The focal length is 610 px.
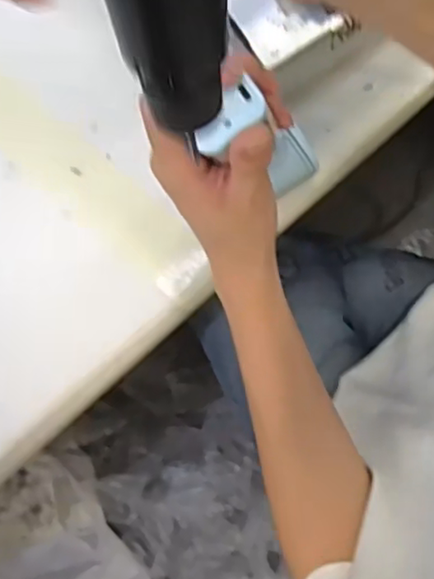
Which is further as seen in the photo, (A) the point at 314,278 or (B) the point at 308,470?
(A) the point at 314,278

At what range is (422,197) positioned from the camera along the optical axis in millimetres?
1037

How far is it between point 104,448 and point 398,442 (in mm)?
840

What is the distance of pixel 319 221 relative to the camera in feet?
3.790

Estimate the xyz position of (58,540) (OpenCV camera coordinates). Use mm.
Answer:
(-271, 444, 1182)

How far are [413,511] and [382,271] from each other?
25.9 cm

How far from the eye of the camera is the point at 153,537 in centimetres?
118.3

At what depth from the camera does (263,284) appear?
0.360 meters

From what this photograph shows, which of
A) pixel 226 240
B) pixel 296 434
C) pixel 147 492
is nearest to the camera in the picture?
pixel 226 240

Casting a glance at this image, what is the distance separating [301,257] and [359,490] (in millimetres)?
227

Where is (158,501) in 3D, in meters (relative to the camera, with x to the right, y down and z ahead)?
(-0.098, 0.389, 1.187)

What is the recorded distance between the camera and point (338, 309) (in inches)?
21.90

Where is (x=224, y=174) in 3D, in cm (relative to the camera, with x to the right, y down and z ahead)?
(0.5, -6.0, 31.7)

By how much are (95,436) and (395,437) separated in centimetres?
83.6

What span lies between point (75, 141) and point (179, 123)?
25.2 centimetres

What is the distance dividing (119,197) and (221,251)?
0.137 meters

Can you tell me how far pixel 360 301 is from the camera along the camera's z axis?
587 millimetres

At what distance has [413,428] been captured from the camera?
17.98 inches

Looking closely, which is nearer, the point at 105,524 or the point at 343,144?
the point at 343,144

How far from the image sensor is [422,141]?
955 millimetres

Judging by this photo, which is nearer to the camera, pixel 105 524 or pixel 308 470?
pixel 308 470

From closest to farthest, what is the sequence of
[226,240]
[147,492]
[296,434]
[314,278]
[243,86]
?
[243,86] < [226,240] < [296,434] < [314,278] < [147,492]

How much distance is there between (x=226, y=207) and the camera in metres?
0.323
